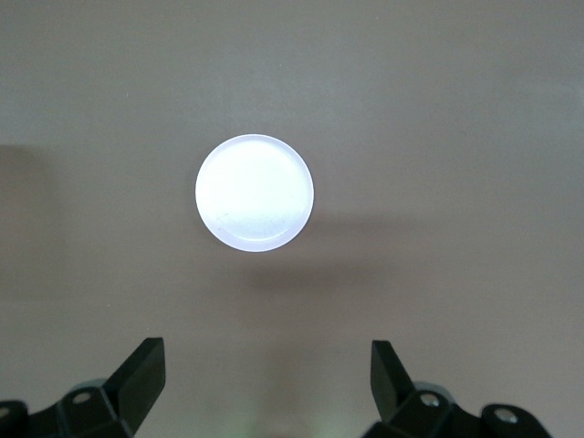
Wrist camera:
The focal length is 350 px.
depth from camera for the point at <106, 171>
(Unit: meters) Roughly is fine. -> I'd say 0.56 m.
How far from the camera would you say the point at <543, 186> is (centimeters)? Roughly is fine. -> The point at <543, 186> sits about 57 cm away.
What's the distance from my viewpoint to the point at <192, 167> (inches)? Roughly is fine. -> Around 22 in.
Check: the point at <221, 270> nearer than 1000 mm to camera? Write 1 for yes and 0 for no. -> 1
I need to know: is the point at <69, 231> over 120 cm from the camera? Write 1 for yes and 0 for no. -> 0
